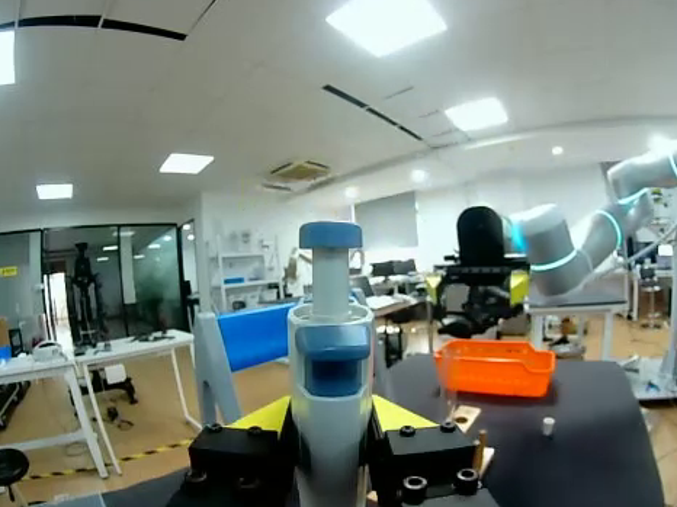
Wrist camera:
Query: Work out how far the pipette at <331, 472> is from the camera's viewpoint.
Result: 0.08 m
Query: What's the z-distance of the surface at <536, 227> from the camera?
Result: 0.45 m
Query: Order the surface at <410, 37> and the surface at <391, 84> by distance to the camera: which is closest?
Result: the surface at <410, 37>
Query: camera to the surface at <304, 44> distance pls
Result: 1.82 m
